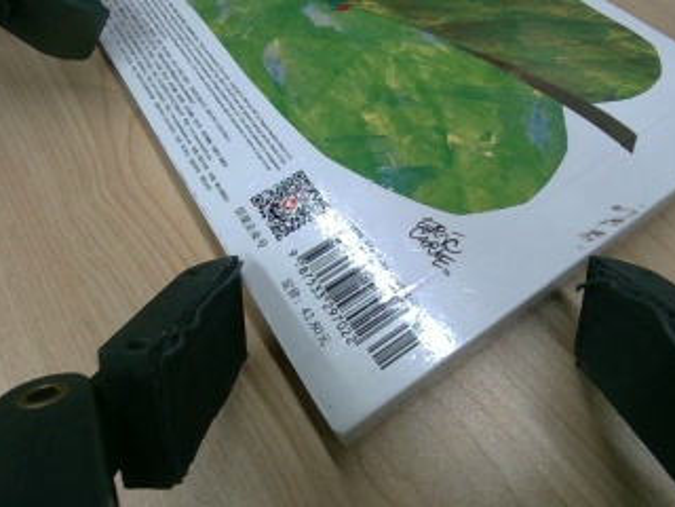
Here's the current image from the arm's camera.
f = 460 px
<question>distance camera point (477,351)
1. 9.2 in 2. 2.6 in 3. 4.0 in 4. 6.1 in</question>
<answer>3. 4.0 in</answer>
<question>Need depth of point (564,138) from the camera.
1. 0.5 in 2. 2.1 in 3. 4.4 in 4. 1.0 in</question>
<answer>3. 4.4 in</answer>
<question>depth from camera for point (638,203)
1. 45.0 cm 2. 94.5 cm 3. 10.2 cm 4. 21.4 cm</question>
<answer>3. 10.2 cm</answer>
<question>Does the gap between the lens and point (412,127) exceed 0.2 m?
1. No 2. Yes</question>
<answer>1. No</answer>
